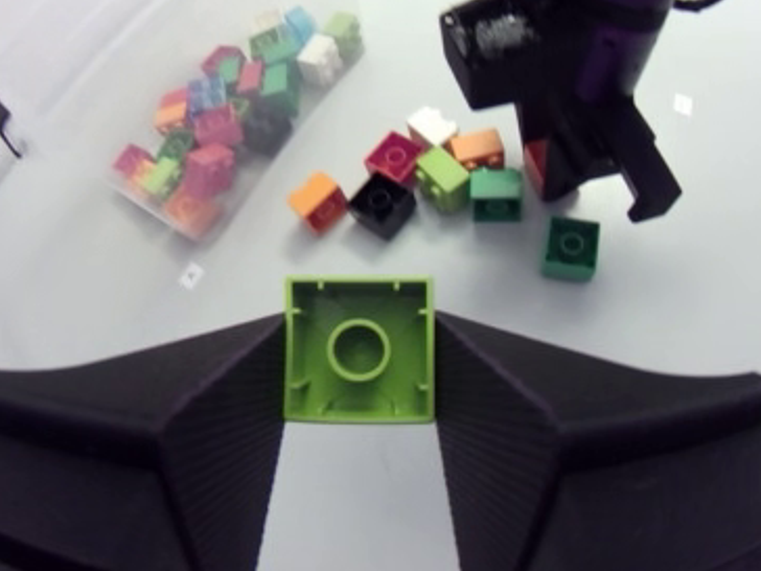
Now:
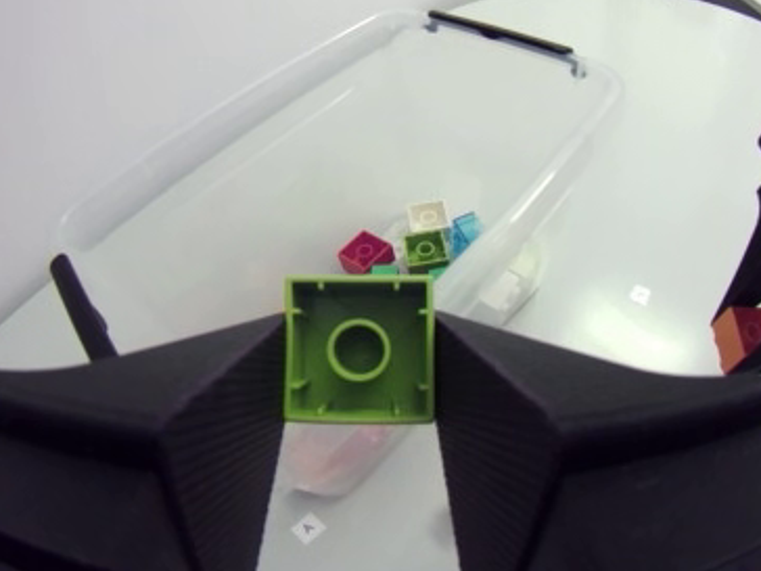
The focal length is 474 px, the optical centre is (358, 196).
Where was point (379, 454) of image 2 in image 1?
[229, 189]
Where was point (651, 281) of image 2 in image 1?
hidden
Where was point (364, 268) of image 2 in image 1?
[217, 67]
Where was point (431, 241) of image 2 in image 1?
[270, 36]
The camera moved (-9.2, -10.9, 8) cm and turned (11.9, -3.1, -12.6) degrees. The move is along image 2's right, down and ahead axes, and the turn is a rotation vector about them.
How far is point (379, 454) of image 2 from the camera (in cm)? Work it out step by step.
Match in image 1: (229, 189)
Lens distortion: too large to triangulate
Depth ≈ 25.4 cm
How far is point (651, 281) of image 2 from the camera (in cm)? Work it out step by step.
Match in image 1: hidden, so can't triangulate
Depth ≈ 32.7 cm
